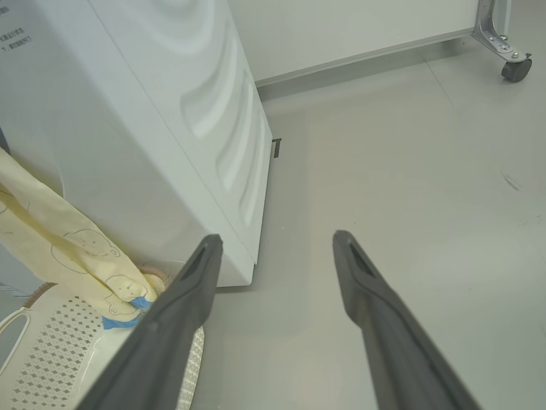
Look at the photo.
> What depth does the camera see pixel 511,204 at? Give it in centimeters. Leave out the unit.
46.6
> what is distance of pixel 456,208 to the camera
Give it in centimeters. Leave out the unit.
49.2
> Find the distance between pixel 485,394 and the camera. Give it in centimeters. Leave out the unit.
31.4
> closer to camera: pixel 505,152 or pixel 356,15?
pixel 505,152
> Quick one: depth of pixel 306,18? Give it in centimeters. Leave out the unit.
73.2
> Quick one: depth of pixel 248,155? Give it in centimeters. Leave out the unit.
54.0
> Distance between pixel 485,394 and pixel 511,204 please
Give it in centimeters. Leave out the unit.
31.7
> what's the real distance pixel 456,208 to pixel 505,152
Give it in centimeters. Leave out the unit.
18.2
